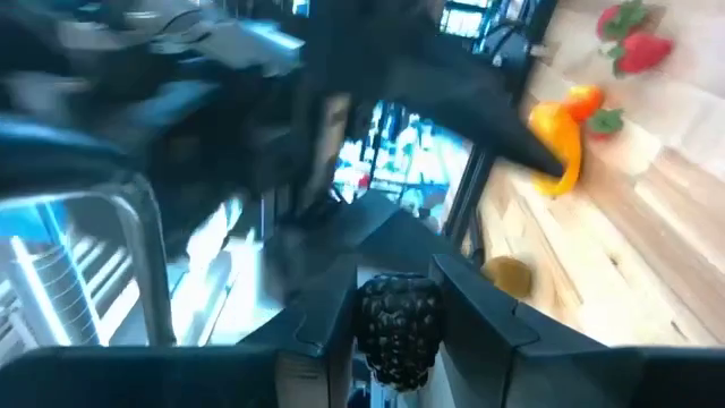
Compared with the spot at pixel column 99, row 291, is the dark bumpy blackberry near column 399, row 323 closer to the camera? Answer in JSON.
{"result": true}
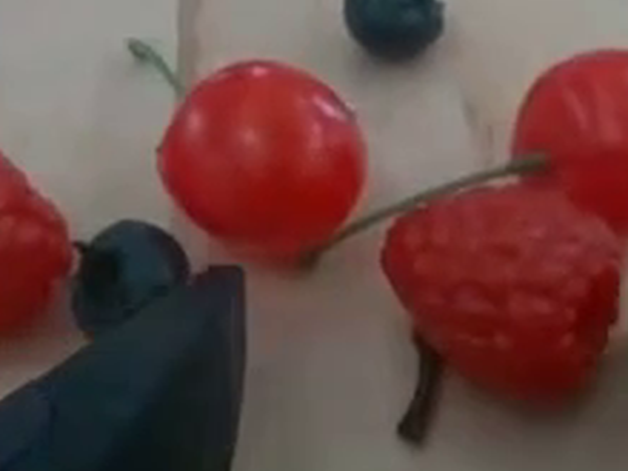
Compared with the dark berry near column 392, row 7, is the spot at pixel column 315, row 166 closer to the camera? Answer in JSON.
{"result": true}
